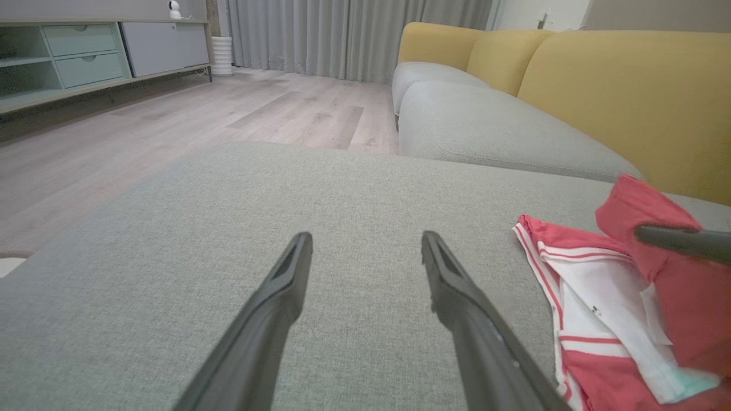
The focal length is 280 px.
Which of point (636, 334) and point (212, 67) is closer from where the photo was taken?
point (636, 334)

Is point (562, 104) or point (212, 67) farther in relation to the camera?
point (212, 67)

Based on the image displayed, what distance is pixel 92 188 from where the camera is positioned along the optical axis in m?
0.957

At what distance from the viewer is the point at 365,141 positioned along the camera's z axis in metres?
1.599

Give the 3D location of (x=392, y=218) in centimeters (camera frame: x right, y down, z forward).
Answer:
(2.9, 0.1, 29.4)

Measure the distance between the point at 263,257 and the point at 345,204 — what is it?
11.0cm

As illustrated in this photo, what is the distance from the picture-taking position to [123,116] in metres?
1.592

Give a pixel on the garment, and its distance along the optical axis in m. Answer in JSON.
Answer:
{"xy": [627, 297], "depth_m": 0.202}

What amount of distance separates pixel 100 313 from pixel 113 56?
7.105 ft

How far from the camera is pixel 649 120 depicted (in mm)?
701

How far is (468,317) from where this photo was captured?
0.071 m

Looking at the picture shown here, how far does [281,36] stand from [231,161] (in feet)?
12.059

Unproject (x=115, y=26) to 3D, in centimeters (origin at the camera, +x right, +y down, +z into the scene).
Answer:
(-147.0, -112.8, 154.1)

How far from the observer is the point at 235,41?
11.038 feet

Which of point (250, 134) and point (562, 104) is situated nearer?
point (562, 104)

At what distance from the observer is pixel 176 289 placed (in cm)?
20.7

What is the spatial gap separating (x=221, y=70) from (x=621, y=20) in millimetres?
3191

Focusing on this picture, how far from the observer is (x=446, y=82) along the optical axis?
140.2 cm
